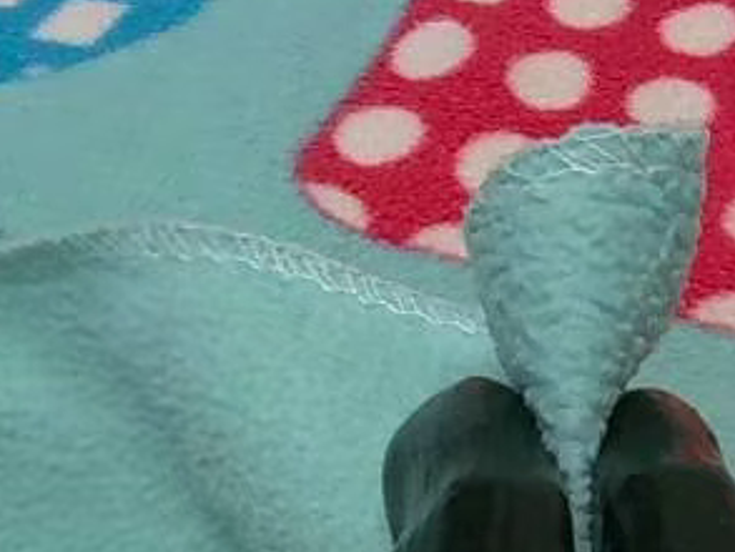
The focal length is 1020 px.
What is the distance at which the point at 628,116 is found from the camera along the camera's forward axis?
21.5 centimetres

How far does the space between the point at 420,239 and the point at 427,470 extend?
11.5cm

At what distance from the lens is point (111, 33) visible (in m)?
0.250

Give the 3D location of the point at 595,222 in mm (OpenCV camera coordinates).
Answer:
(20, -4, 88)

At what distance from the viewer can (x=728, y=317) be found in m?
0.174

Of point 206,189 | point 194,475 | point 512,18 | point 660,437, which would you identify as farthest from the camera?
point 512,18

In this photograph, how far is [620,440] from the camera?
0.082 m

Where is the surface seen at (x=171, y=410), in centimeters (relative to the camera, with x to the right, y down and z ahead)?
(-2.4, 1.7, 13.1)

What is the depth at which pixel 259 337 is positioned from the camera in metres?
0.133

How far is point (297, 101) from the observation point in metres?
0.227

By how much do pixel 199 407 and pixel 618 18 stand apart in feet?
0.509

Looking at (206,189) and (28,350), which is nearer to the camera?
(28,350)

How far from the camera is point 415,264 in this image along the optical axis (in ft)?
0.617

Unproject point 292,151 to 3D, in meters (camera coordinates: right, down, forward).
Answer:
(-0.015, -0.024, 0.215)

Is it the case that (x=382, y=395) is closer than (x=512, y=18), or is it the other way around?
(x=382, y=395)

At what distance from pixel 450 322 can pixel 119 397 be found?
0.051 metres

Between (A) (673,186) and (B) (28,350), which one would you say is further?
(B) (28,350)

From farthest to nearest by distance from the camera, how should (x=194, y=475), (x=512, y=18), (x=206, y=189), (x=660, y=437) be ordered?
1. (x=512, y=18)
2. (x=206, y=189)
3. (x=194, y=475)
4. (x=660, y=437)

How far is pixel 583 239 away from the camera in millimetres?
88

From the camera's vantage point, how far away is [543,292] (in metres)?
0.088

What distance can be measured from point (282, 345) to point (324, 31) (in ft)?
0.423

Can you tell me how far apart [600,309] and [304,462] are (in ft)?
0.160

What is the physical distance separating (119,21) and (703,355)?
0.160 metres
